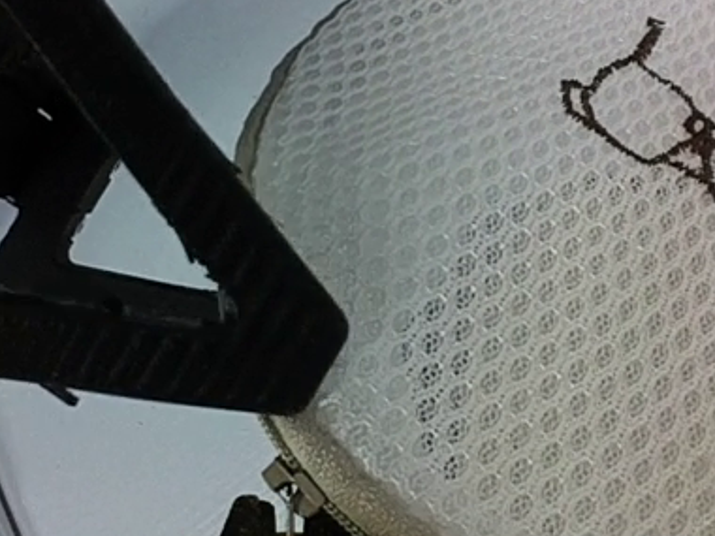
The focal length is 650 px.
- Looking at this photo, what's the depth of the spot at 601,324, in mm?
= 84
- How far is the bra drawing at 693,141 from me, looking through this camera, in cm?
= 10
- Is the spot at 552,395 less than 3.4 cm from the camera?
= No
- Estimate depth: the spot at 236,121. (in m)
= 0.34
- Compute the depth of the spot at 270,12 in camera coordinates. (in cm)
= 35
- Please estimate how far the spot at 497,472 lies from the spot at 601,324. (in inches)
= 1
